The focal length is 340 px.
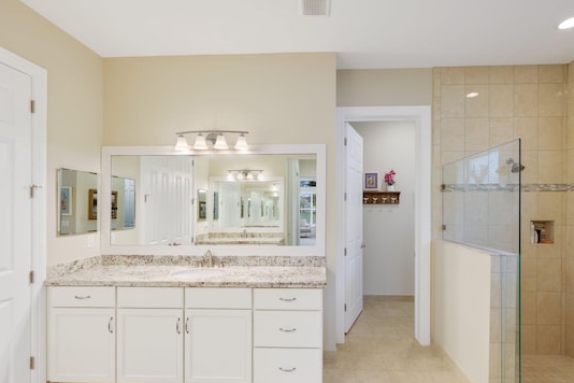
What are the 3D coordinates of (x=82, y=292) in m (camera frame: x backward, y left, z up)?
(-2.46, 1.42, -0.70)

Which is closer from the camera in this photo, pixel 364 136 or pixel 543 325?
pixel 543 325

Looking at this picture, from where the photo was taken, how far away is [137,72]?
121 inches

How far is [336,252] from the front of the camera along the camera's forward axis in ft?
9.37

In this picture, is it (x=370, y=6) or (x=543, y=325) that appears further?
(x=543, y=325)

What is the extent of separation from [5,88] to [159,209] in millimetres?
1288

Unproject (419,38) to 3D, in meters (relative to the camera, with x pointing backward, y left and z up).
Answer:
(-2.60, -1.03, 1.18)

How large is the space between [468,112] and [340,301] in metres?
2.10

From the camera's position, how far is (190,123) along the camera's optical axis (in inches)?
120

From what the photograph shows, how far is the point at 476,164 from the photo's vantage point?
8.08 ft

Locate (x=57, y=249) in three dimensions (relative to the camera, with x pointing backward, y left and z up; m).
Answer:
(-2.59, 1.67, -0.42)

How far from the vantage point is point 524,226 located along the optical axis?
117 inches

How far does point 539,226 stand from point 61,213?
4000mm

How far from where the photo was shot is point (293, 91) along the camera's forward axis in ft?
9.57

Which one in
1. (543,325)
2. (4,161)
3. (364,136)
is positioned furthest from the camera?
(364,136)

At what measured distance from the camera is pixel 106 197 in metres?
3.07

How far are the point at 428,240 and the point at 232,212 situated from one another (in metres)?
1.82

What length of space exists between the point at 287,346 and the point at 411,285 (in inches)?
112

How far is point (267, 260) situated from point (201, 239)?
607 mm

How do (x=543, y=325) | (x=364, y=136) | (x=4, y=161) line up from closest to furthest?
(x=4, y=161) → (x=543, y=325) → (x=364, y=136)

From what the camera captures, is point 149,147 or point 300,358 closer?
point 300,358

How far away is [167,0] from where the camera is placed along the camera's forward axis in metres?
2.25

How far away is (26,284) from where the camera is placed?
2.34 m
